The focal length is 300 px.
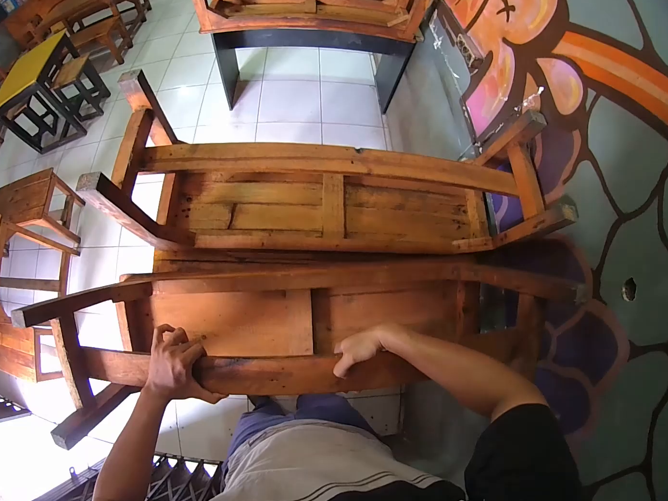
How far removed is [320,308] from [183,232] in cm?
40.0

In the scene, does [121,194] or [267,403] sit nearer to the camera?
[121,194]

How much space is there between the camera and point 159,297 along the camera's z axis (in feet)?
2.134

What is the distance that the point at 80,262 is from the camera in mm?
1405

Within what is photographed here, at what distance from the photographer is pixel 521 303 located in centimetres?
48.5

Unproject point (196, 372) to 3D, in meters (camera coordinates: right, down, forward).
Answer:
(-0.231, 0.207, 0.430)

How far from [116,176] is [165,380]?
404 millimetres

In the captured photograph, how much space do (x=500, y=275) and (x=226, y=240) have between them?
668 millimetres

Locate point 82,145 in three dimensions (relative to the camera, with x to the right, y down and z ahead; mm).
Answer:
(-1921, -853, 1562)

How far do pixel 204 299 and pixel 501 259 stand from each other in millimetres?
868

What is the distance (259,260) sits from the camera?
2.567ft

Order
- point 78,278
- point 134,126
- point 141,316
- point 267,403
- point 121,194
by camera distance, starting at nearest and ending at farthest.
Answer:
point 121,194 → point 134,126 → point 141,316 → point 267,403 → point 78,278

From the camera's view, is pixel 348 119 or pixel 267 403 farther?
pixel 348 119

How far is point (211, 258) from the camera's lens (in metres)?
0.776

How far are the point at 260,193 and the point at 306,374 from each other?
0.544m

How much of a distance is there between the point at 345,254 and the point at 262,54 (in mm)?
1926

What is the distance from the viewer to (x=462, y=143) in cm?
98.4

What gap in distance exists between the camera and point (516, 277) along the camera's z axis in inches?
21.34

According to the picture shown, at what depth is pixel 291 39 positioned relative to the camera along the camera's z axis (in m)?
1.495

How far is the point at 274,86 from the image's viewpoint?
1795 millimetres

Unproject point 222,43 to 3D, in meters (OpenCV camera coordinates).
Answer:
(-0.567, -1.119, 1.216)

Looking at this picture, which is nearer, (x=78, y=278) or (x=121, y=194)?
(x=121, y=194)

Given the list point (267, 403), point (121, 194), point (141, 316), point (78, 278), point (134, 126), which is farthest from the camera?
point (78, 278)
